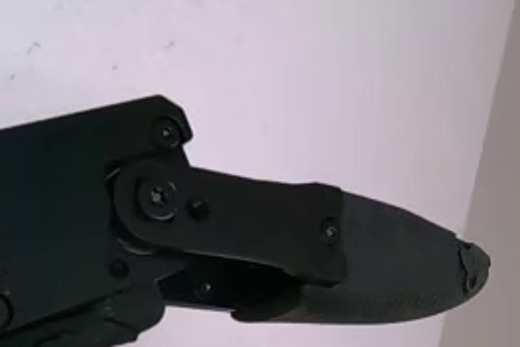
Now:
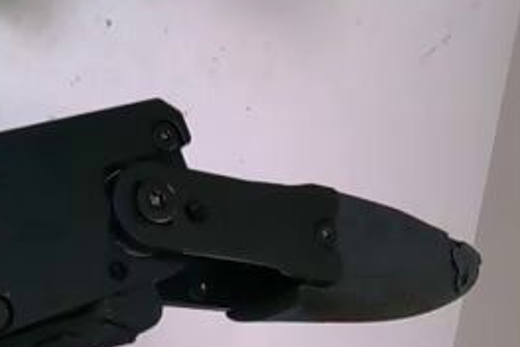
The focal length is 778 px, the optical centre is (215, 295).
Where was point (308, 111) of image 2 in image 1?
[298, 43]
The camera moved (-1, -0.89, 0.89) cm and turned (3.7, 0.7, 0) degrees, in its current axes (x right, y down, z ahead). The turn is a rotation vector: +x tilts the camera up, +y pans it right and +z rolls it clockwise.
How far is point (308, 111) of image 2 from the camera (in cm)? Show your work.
Match in image 1: (298, 43)
Lens distortion: small
Without the rotation = (298, 43) rotated by (-3.7, -0.7, 0) degrees = (287, 98)
Shift in x = 287 − 308 = -21 px
Pixels from centre = 287 − 215 = 72 px
Depth = (focal length × move right − pixels from centre × move ahead) ÷ shift = (778 × (-1) − 72 × 0.89) ÷ (-21) = (-778 − 64.08) ÷ (-21) = -842.08 ÷ (-21) = 40.1 cm
